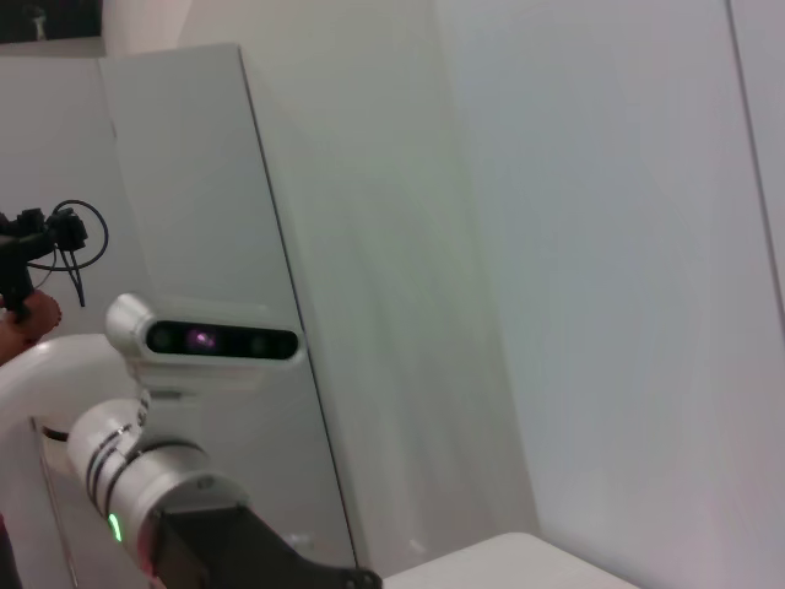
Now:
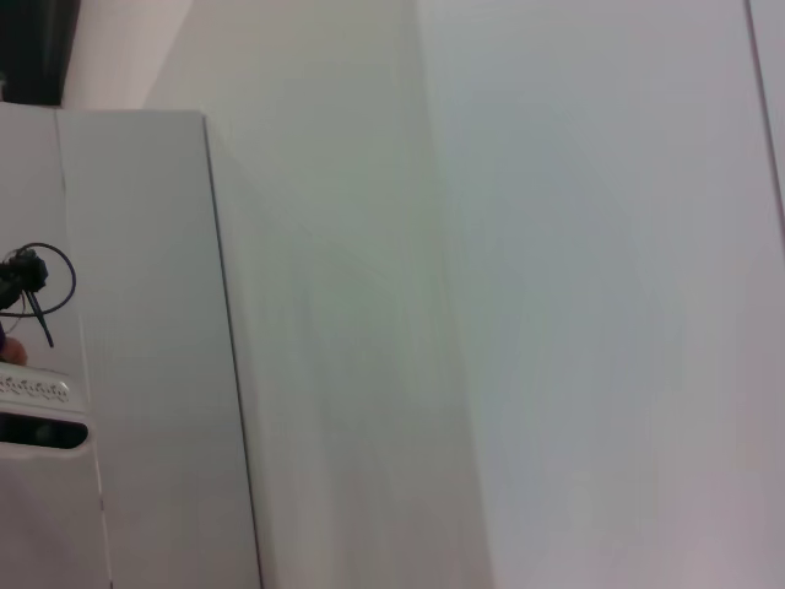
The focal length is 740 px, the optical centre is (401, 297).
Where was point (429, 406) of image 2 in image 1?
[473, 330]
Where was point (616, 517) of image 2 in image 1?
[632, 440]
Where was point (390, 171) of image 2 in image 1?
[419, 105]
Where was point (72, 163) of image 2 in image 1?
[121, 111]
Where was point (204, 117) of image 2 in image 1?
[239, 47]
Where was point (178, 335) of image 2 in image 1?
[239, 267]
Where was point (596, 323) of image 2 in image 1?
[606, 270]
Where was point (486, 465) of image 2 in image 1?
[520, 393]
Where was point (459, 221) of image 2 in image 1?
[480, 171]
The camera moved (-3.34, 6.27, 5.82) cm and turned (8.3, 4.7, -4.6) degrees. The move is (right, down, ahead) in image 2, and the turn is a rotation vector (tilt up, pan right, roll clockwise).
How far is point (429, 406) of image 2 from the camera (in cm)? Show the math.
In image 1: (473, 330)
Lens distortion: small
Corrected for the turn = (473, 330) rotated by (-8.3, -4.7, 4.6) degrees = (405, 442)
Parallax in y = 442 - 406 = 36 px
Pixels from centre = 442 - 297 = 145 px
Depth = (focal length · move down - pixels from centre · move ahead) / parallax = (740 · 6.27 - 145 · 5.82) / 36 = (4639.8 - 843.9) / 36 = 3795.9 / 36 = 105.4 cm
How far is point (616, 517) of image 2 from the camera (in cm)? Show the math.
In image 1: (632, 440)
Lens distortion: small
Corrected for the turn = (632, 440) rotated by (-8.3, -4.7, 4.6) degrees = (558, 567)
Parallax in x = 558 - 616 = -58 px
Pixels from centre = 558 - 401 = 157 px
Depth = (focal length · move right - pixels from centre · move ahead) / parallax = (740 · (-3.34) - 157 · 5.82) / (-58) = (-2471.6 - 913.74) / (-58) = -3385.34 / (-58) = 58.4 cm
